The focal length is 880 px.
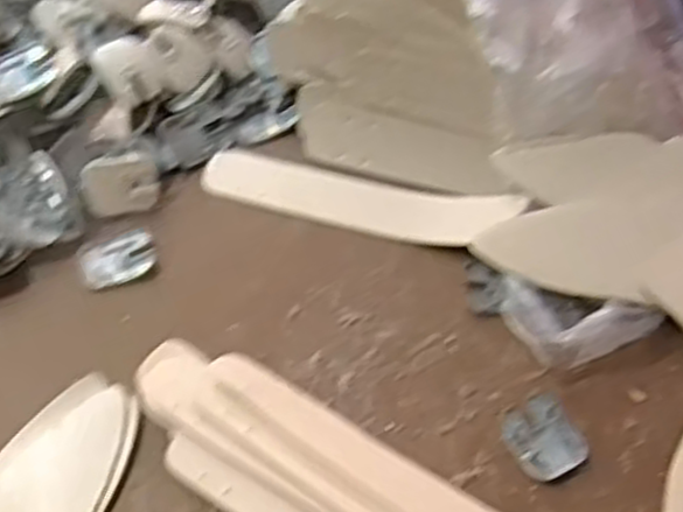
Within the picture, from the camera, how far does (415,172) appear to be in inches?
19.69

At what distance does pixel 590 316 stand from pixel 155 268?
22.8 centimetres

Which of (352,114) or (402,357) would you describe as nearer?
(402,357)

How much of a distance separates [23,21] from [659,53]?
379 millimetres

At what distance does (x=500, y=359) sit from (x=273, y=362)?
0.114 meters

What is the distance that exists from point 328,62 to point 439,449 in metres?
0.229

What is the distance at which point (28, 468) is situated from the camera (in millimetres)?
407

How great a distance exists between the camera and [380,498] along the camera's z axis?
38.1cm

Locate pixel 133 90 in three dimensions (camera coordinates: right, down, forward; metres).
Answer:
(-0.119, -0.094, 0.510)

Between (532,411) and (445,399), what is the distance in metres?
0.042

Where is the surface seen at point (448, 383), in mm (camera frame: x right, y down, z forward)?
(53, 64, 434)

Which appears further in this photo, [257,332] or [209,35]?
[209,35]

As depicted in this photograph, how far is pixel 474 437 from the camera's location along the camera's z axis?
1.364ft

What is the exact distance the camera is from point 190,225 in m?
0.494

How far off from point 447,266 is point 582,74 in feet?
0.391

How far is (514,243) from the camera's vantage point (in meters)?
0.451

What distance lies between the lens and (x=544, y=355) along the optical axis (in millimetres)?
421

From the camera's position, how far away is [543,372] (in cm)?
42.5

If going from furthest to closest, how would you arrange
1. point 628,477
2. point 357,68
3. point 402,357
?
point 357,68 → point 402,357 → point 628,477

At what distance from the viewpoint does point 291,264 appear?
0.479m

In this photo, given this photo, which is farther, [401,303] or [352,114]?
[352,114]

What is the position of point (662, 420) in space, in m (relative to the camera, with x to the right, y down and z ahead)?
(0.153, 0.079, 0.417)

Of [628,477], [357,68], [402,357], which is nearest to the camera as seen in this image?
[628,477]
